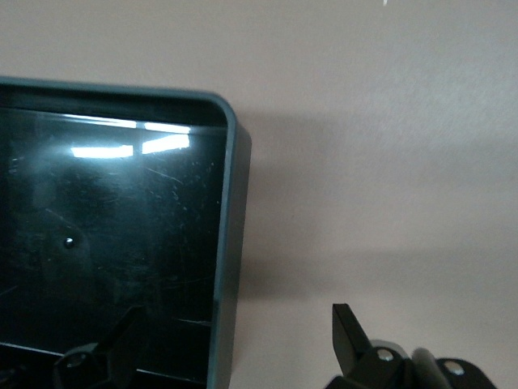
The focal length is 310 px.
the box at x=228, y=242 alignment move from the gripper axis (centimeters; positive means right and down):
-0.7, -3.2
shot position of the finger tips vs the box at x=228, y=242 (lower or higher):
lower
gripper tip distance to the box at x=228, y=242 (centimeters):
3.7
